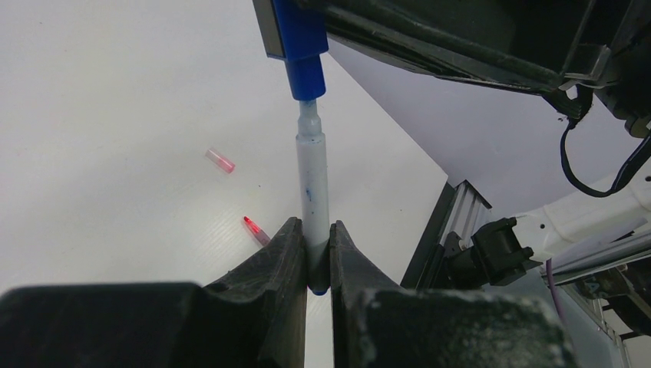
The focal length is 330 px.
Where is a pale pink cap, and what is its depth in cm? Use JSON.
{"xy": [219, 159], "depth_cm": 42.7}
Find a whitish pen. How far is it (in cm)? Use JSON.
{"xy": [312, 180], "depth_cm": 10.4}
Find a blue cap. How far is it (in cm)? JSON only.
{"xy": [301, 47], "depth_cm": 8.1}
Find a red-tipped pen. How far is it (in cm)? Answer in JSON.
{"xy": [256, 229], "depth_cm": 40.1}
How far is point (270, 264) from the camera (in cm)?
9.1
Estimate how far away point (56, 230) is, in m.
0.292
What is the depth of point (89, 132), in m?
0.356
